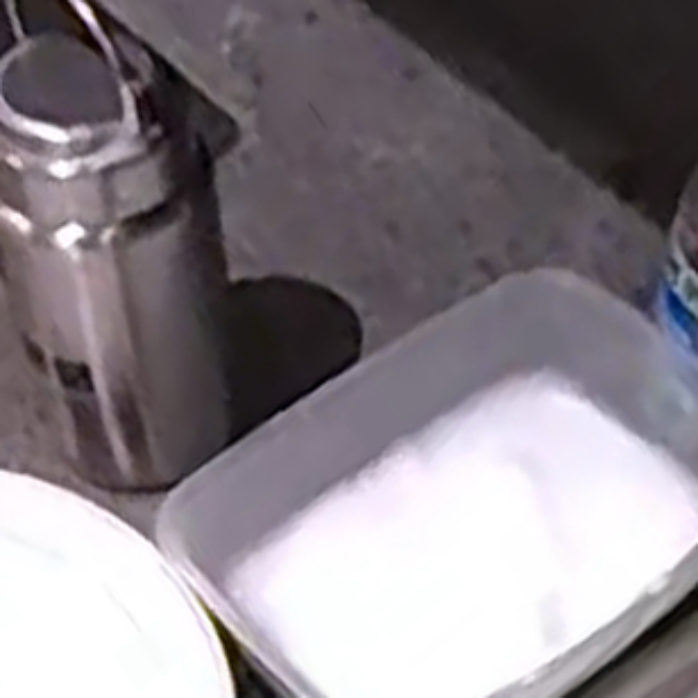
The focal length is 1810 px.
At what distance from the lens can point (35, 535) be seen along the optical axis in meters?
0.594

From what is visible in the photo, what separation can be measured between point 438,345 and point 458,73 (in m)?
0.230

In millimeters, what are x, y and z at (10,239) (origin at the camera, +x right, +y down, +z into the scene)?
(-104, -33, 569)

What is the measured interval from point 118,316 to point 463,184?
207 millimetres

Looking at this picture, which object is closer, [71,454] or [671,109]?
[71,454]

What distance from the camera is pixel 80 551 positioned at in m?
0.594

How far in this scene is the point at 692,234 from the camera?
0.572m

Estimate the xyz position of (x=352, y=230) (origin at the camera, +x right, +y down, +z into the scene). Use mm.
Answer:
(2, -46, 721)

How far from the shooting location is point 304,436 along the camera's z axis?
0.577 metres

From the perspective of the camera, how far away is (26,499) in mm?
599

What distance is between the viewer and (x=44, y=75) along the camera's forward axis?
56.1 centimetres

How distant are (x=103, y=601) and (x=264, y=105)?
0.268 metres

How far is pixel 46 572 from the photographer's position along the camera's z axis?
0.588m

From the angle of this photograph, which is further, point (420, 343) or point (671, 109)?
point (671, 109)

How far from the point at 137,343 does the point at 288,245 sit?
12.9 centimetres

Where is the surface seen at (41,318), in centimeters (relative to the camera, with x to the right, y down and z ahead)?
(-9.7, -0.9, 58.4)

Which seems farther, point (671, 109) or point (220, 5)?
point (220, 5)

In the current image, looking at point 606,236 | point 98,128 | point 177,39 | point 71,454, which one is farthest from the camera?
point 177,39

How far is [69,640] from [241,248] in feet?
0.633

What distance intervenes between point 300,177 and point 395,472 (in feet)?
0.628

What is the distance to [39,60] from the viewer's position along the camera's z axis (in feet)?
1.840

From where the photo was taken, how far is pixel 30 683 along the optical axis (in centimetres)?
56.5

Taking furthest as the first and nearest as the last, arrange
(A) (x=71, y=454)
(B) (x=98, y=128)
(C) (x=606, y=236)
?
(C) (x=606, y=236), (A) (x=71, y=454), (B) (x=98, y=128)
